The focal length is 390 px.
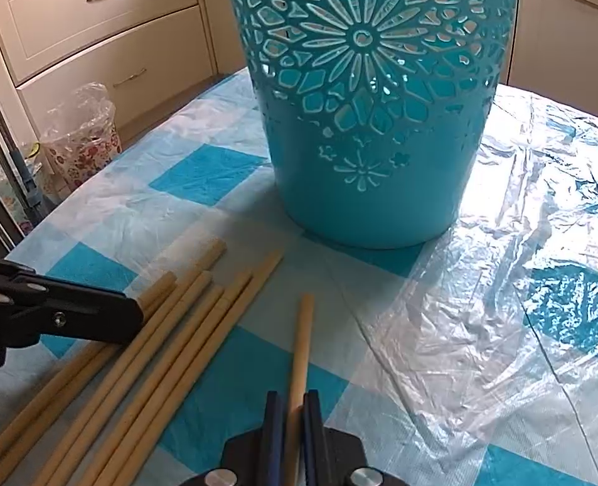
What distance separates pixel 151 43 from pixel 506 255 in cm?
138.8

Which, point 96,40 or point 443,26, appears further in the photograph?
point 96,40

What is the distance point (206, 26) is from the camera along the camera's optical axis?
133.6cm

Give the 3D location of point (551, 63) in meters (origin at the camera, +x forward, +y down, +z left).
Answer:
(0.784, -0.510, -0.655)

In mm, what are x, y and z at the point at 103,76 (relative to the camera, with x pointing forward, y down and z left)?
(1070, -573, 626)

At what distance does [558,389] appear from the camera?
11.4 centimetres

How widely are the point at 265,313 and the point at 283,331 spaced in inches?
0.47

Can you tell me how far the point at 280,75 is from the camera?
0.130m

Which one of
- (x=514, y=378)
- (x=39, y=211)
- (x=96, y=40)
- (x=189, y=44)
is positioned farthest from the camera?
(x=189, y=44)

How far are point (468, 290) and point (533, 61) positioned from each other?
3.311ft

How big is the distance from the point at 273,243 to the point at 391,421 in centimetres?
9.8

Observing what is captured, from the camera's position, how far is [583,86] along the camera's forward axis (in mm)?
760

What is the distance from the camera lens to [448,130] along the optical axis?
0.432ft

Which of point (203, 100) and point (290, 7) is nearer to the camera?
point (290, 7)

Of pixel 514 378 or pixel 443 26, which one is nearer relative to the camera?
pixel 443 26

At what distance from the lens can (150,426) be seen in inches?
4.51

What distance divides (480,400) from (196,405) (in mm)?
101

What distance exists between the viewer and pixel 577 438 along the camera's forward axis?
9.8 centimetres

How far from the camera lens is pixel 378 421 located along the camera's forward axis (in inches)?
4.53

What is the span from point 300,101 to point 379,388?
105 millimetres

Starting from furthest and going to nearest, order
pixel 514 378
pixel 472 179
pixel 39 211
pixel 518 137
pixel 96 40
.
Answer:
pixel 96 40, pixel 39 211, pixel 518 137, pixel 472 179, pixel 514 378

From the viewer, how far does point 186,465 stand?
10.6 centimetres

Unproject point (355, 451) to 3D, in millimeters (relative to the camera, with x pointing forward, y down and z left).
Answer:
(84, 50, -14)
